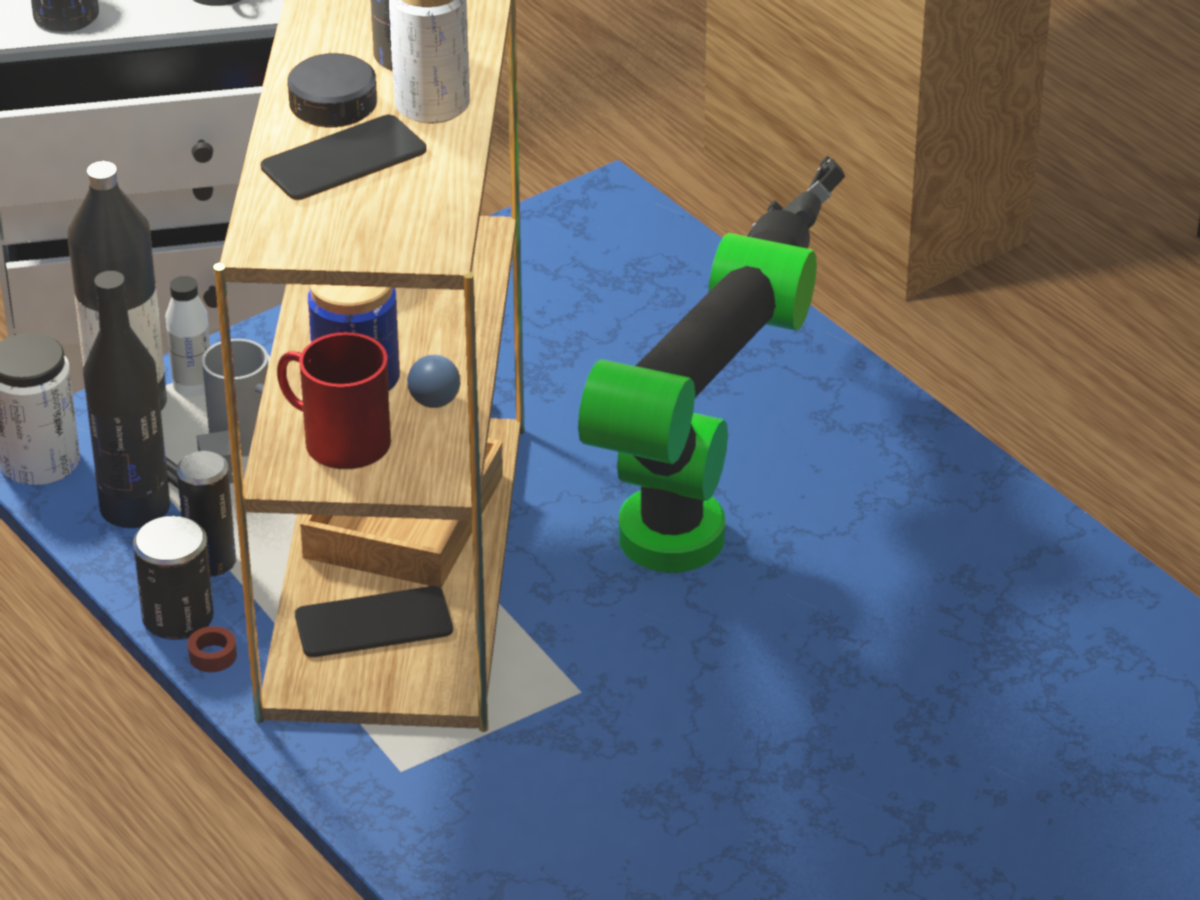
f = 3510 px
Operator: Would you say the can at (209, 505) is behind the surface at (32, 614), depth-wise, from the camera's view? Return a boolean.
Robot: False
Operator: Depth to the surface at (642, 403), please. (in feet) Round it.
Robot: The camera is 11 ft from the surface at (642, 403).
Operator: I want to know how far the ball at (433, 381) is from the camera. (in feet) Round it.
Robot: Maybe 11 ft.
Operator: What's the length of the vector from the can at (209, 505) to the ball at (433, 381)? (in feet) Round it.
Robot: Close to 1 ft.
